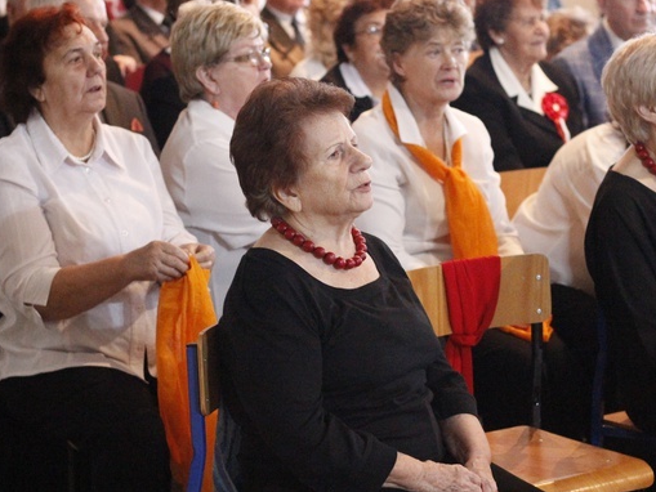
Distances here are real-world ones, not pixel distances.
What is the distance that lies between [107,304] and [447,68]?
118cm

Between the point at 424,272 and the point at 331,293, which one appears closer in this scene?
the point at 331,293

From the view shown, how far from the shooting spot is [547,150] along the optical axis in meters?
4.53

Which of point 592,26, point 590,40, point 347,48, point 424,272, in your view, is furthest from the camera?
point 592,26

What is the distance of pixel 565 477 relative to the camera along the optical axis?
2426 mm

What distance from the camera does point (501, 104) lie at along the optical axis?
179 inches

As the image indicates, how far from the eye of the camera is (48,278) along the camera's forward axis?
270 centimetres

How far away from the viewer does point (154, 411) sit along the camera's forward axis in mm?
2717

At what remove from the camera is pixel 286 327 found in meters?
2.09

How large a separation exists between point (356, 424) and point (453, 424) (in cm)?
27

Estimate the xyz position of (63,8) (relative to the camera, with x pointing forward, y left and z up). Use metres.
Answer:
(3.02, 0.64, 0.57)

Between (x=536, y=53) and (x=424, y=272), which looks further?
(x=536, y=53)

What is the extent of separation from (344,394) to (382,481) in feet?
0.56

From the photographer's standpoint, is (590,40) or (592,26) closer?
(590,40)

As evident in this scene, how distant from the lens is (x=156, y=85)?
14.0ft

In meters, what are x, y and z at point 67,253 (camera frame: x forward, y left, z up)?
(2.84, 0.59, -0.02)

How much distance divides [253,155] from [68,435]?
856mm

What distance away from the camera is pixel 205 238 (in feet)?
10.7

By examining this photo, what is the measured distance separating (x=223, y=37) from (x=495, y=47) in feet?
5.88

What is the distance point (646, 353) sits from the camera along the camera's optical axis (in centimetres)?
264

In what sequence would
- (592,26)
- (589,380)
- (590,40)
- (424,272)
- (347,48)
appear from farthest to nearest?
(592,26) → (590,40) → (347,48) → (589,380) → (424,272)

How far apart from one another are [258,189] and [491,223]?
1224 mm

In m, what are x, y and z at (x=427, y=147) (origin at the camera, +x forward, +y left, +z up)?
(3.40, -0.27, 0.27)
